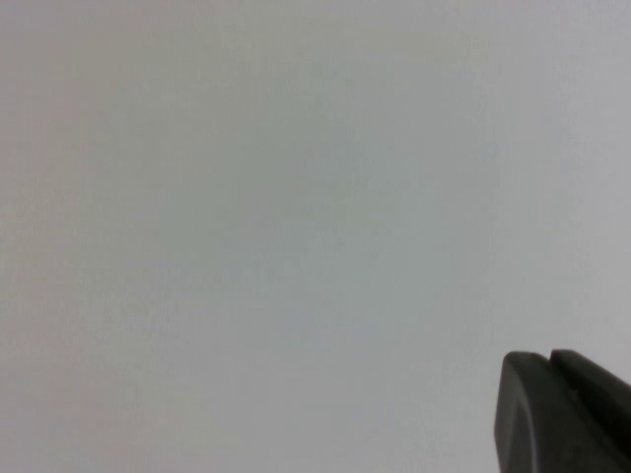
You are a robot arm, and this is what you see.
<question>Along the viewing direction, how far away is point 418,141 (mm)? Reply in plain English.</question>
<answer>The depth is 368 mm.</answer>
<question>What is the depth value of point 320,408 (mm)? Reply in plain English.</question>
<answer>385 mm, roughly.</answer>
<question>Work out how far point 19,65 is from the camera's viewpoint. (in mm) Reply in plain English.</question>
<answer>The depth is 367 mm.</answer>
